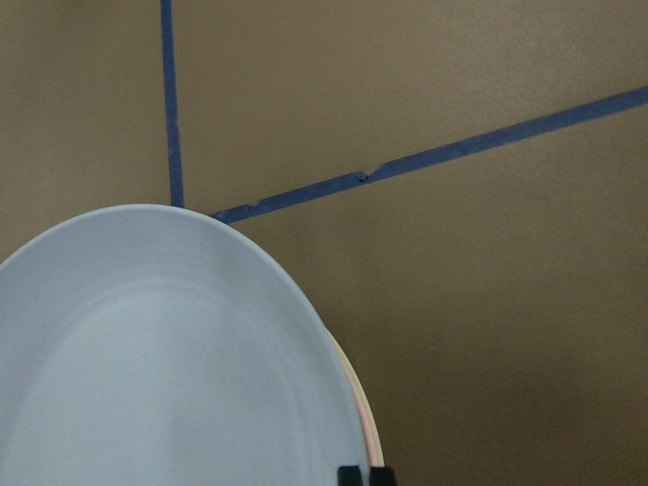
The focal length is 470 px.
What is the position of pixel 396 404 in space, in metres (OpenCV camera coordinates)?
(0.036, 0.082, 0.236)

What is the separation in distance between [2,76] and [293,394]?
1.376ft

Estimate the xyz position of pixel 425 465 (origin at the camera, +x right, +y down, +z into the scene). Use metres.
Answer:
(0.048, 0.107, 0.224)

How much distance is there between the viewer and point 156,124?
34.4 centimetres

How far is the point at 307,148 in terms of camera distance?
0.969ft

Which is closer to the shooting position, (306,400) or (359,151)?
(306,400)

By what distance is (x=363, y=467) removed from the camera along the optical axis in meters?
0.151

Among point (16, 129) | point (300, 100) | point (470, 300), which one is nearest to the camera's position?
point (470, 300)

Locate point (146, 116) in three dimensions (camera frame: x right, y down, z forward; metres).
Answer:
(-0.134, -0.093, 0.349)

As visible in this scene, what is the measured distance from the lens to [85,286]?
21.8 cm

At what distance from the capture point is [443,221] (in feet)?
0.835

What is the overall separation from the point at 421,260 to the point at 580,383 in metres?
0.093

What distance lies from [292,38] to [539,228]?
20.7 cm

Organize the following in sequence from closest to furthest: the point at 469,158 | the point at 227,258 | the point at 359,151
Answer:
1. the point at 227,258
2. the point at 469,158
3. the point at 359,151

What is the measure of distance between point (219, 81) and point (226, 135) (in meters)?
0.046

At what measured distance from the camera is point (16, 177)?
14.86 inches

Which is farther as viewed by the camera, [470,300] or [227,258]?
[470,300]

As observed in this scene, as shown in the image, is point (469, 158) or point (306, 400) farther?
point (469, 158)

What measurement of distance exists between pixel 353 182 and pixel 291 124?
63mm

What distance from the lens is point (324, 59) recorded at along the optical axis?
31.1 centimetres

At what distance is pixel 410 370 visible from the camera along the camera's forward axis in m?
0.239

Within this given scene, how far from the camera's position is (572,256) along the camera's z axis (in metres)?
0.230

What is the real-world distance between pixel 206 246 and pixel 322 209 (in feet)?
0.299
